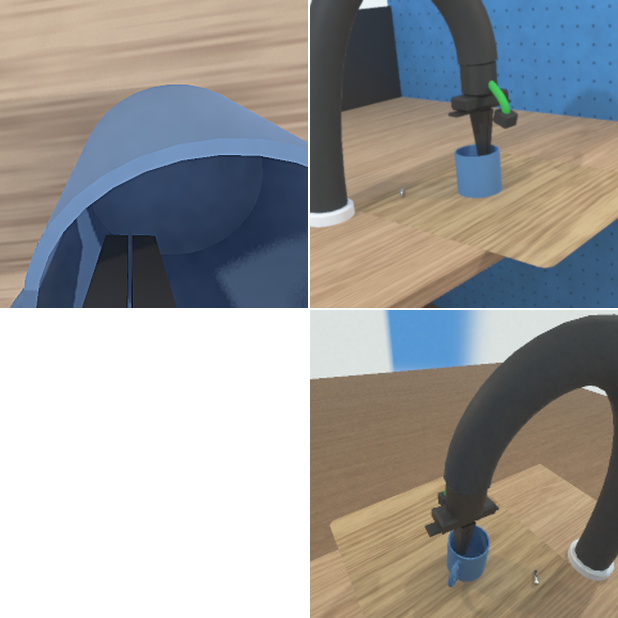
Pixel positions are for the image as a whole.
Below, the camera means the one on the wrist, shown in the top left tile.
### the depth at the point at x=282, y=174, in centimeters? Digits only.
11.6

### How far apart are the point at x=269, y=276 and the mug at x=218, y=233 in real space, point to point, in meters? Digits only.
0.034

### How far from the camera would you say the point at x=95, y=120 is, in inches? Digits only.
5.0

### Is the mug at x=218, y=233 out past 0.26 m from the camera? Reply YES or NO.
NO

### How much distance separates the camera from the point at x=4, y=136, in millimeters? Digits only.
128

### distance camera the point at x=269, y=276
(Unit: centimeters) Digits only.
11.5

